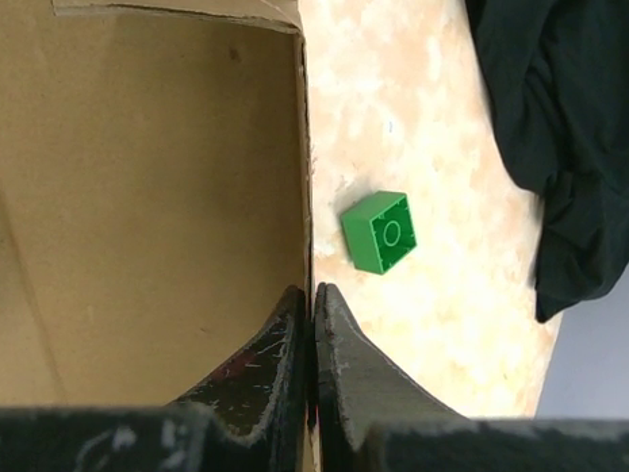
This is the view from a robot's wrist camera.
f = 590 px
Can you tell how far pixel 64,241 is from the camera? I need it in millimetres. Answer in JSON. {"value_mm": 177}
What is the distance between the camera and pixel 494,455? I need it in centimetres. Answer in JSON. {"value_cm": 3.2}
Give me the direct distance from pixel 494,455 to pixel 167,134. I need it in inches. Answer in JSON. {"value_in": 5.5}
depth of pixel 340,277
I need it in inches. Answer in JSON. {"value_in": 12.2}
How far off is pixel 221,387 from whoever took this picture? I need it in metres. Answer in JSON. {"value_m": 0.084}
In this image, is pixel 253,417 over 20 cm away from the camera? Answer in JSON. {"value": false}
